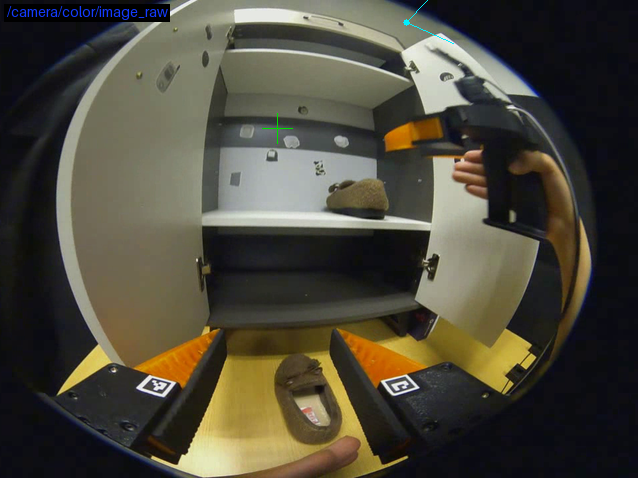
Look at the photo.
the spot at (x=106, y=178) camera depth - 7.1 cm.
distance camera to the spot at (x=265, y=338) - 42.9 cm.
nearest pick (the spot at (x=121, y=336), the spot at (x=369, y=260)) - The spot at (x=121, y=336).
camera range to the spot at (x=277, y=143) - 53.0 cm.
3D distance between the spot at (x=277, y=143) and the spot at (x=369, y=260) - 48.9 cm.
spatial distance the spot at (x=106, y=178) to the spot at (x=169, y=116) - 11.3 cm.
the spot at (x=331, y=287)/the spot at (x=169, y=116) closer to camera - The spot at (x=169, y=116).
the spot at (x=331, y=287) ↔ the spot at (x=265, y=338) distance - 20.5 cm.
